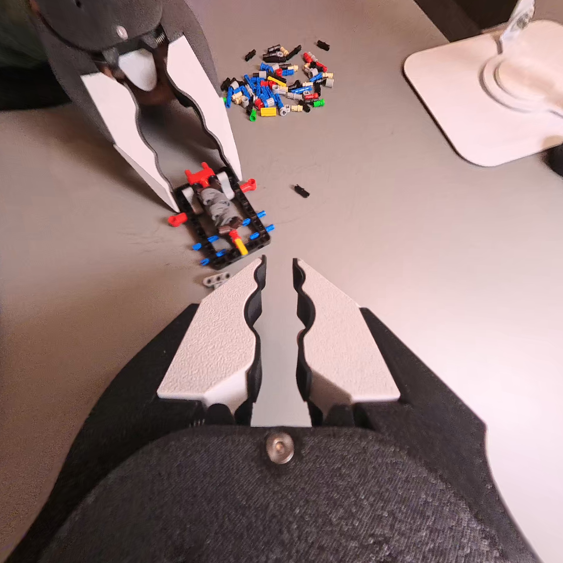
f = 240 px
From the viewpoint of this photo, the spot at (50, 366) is 18.6 cm away.
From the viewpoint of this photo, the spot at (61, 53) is 15.1 cm away.
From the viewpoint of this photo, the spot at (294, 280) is 13.2 cm away.
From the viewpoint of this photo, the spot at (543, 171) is 24.1 cm away.
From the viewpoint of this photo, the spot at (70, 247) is 21.4 cm away.
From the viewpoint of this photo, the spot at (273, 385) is 18.4 cm away.
